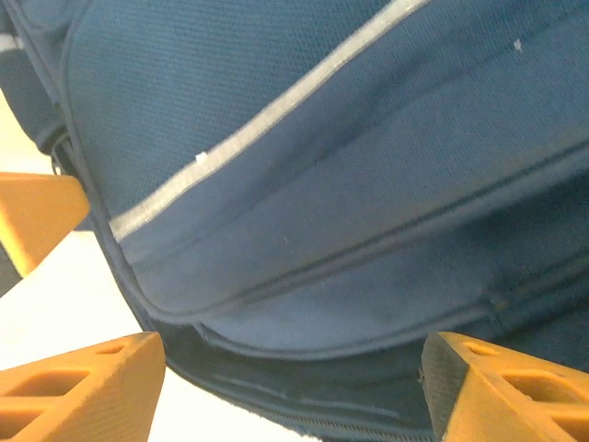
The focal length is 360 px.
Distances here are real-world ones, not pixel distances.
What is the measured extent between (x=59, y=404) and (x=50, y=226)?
9.4cm

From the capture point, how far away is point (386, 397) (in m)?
0.14

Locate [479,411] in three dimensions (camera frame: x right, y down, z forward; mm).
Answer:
(36, 36, 68)

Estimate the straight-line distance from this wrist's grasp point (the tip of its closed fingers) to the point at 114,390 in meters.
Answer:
0.04

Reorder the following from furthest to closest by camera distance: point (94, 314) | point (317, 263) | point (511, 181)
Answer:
point (94, 314) → point (317, 263) → point (511, 181)

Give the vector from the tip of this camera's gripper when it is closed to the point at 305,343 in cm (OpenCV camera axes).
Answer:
(0.4, 1.7, 5.3)

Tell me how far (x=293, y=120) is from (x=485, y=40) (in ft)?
0.19

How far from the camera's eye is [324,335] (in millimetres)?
142

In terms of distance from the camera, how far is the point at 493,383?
0.215 ft

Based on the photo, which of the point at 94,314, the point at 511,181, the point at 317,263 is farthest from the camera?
the point at 94,314

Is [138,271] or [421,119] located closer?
[421,119]

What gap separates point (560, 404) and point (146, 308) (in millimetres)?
155

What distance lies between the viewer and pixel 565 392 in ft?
0.22

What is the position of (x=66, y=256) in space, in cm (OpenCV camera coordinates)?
(-19.5, 3.3, 31.1)

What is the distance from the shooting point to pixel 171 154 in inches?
5.59

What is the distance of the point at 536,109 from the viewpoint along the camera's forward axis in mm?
96

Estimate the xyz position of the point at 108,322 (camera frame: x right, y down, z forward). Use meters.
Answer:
(-0.150, 0.084, 0.293)

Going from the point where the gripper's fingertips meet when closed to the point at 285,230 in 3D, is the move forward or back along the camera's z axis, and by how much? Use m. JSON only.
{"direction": "forward", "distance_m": 0.039}

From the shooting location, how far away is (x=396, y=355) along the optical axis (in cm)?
14.2

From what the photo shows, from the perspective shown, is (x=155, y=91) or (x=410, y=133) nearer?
(x=410, y=133)

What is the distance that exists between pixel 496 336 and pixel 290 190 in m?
0.09

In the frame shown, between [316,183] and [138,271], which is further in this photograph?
[138,271]

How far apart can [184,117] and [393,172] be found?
0.265ft

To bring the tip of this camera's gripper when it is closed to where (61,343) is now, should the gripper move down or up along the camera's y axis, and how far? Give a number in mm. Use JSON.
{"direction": "down", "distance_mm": 80}

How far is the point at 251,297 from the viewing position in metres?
0.14

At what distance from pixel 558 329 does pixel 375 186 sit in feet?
0.25

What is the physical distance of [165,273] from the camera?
0.16m
